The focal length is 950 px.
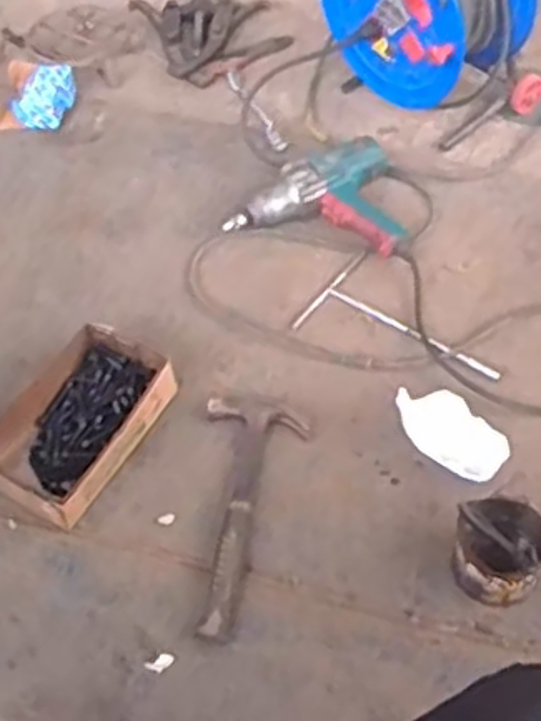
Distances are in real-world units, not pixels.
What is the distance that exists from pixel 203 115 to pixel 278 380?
0.541 meters

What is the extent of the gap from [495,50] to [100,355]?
777 millimetres

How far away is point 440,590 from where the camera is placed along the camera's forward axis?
3.446 feet

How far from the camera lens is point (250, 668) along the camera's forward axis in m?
1.006

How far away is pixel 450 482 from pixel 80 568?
44.1cm

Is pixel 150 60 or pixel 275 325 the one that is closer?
pixel 275 325

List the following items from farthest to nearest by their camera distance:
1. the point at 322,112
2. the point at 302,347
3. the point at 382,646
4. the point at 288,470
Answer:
the point at 322,112 > the point at 302,347 > the point at 288,470 > the point at 382,646

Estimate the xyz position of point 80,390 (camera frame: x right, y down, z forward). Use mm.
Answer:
(-238, 38, 1213)

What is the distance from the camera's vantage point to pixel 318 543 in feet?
3.585

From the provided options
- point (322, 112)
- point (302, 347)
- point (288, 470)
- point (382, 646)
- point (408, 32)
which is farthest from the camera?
point (322, 112)

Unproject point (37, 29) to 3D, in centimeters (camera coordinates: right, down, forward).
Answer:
(-41.3, -59.0, 172.1)

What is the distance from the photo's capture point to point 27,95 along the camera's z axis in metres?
1.558

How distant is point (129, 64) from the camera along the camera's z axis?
5.413ft

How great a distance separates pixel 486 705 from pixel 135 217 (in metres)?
0.996

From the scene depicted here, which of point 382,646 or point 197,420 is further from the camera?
point 197,420

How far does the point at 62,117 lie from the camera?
1.576m

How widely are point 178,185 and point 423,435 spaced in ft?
1.938

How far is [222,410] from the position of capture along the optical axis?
118.1cm

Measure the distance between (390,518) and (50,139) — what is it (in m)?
0.865

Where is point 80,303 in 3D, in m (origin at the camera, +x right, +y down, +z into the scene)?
(-0.264, -0.079, 1.346)

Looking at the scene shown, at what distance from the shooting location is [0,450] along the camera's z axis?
1157mm

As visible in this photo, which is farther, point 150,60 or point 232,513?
point 150,60

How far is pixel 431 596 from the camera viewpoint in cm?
104.7
